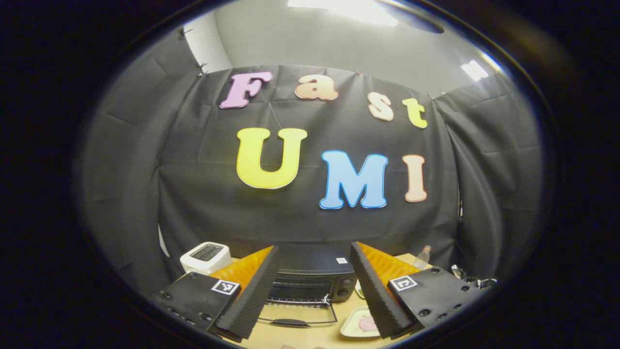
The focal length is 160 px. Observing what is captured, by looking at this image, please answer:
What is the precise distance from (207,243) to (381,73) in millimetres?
1767

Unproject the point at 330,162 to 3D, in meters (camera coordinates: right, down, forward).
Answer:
(0.100, -0.081, 0.744)

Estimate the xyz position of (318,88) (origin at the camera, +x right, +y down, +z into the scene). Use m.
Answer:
(0.053, -0.593, 0.779)

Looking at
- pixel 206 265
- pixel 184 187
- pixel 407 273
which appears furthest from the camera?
pixel 184 187

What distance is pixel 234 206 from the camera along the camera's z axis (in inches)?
26.42

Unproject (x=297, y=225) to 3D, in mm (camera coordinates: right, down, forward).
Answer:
(-59, 263, 706)

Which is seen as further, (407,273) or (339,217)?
(339,217)

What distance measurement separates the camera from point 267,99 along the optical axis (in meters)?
0.754

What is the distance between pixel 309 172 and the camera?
73.0 cm

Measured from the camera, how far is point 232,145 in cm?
69.6

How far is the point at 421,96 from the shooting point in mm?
862

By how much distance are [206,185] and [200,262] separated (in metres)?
0.444

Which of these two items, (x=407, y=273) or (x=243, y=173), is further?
(x=243, y=173)

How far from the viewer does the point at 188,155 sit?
0.647 m

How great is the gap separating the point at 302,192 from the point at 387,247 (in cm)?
60.4

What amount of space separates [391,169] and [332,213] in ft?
1.396

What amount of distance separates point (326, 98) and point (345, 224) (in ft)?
2.562

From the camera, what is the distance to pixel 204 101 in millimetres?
697

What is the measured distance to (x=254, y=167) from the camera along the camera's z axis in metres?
0.693

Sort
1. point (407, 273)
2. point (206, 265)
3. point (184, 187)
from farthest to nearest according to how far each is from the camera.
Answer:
point (184, 187) > point (206, 265) > point (407, 273)

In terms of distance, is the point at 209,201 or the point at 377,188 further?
the point at 377,188

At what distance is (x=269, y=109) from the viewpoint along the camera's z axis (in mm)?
748

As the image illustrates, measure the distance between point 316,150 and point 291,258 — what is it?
21.65 inches
